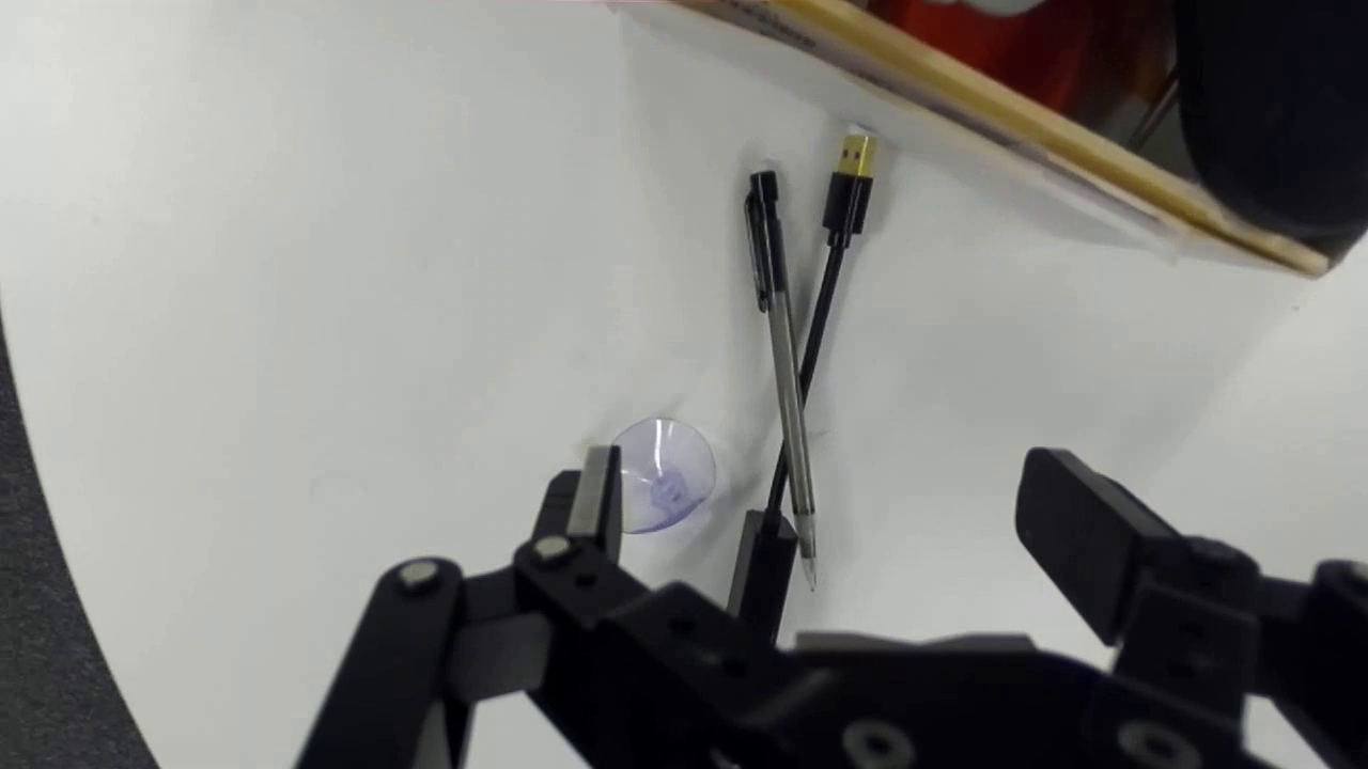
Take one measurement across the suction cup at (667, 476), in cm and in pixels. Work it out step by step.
Real span: about 4.4 cm
Edge pixels: (662, 417), (672, 526)
Span in the image = sqrt((672 - 662)^2 + (526 - 417)^2) = 109 px
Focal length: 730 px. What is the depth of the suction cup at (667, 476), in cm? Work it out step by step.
Distance = focal length * real span / span in the image = 730 * 4.4 / 109 = 29.5 cm
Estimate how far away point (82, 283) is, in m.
0.25
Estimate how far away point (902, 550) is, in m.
0.29
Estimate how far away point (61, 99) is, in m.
0.23
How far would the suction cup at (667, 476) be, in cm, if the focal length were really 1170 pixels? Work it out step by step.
Distance = focal length * real span / span in the image = 1170 * 4.4 / 109 = 47.2 cm
